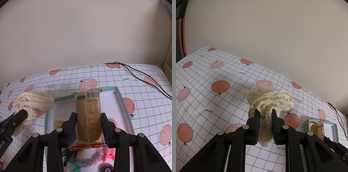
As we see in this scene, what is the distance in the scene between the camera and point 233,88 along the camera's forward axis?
0.29 meters

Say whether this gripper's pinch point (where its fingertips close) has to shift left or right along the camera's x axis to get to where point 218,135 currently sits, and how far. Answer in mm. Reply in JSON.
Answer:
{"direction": "left", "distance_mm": 45}

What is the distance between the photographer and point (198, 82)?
0.846 ft

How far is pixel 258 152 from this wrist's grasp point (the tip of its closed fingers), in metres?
0.14

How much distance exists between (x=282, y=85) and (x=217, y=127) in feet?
1.04

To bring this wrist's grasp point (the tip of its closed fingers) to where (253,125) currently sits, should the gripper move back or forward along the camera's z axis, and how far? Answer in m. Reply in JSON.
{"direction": "back", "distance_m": 0.051}

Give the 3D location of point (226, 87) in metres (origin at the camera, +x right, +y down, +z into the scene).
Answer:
(-0.131, 0.004, 0.285)

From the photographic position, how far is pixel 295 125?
24.9 centimetres

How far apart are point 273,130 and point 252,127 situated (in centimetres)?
2.5

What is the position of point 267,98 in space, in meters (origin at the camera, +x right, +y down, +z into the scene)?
(0.008, 0.017, 0.112)

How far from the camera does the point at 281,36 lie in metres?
0.35

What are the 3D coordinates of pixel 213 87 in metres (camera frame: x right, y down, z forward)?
(-0.184, 0.003, 0.267)

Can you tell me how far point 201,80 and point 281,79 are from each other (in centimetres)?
37.4

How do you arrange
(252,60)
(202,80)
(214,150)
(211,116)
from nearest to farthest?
(214,150) < (211,116) < (202,80) < (252,60)

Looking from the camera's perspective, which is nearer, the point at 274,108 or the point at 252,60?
the point at 274,108

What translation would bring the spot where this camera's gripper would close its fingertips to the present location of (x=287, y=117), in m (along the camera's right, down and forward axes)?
(0.088, 0.068, 0.138)

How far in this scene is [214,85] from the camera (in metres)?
0.28

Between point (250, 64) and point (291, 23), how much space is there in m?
0.30

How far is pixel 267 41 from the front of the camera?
38.4 cm

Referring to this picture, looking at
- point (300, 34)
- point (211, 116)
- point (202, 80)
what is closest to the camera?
point (211, 116)

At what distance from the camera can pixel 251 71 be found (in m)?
0.38

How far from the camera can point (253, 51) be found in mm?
438

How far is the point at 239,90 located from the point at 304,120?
0.28 metres

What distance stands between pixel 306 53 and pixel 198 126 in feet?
1.74

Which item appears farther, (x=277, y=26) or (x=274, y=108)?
(x=277, y=26)

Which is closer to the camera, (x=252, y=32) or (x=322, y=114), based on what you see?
(x=322, y=114)

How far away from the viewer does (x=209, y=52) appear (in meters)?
0.42
